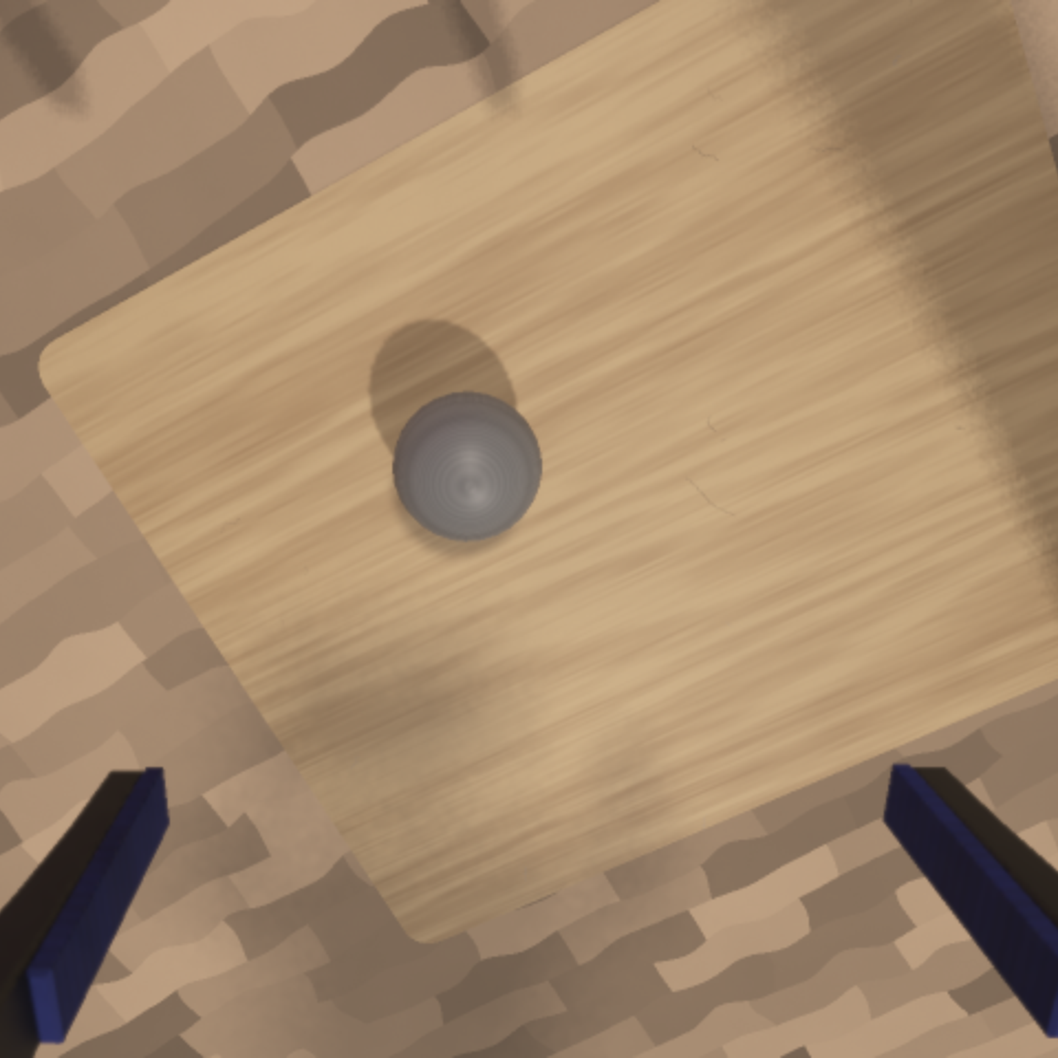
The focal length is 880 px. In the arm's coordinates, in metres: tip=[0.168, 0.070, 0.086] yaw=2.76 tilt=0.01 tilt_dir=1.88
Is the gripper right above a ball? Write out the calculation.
Ball: pixel (468, 466)
Where the gripper would land: (484, 523)
Offset right in the picture ≈ -0.004 m
Offset up in the picture ≈ 0.016 m
Picture right, in the arm's axes = (cos(yaw), sin(yaw)) = (cos(2.76), sin(2.76)) = (-0.928, 0.372)
Picture up, in the arm's axes = (-sin(yaw), cos(yaw)) = (-0.372, -0.928)
Move = offset right × picture right + offset up × picture up = -0.004 × (-0.928, 0.372) + 0.016 × (-0.372, -0.928) = (-0.002, -0.016) m
Target = tip + move = (0.168, 0.070) + (-0.002, -0.016) = (0.166, 0.054) m
Length of the move = √((-0.002)² + (-0.016)²) = 0.016 m
Lined up (within 0.02 m)? 0.016 < 0.02, so yes
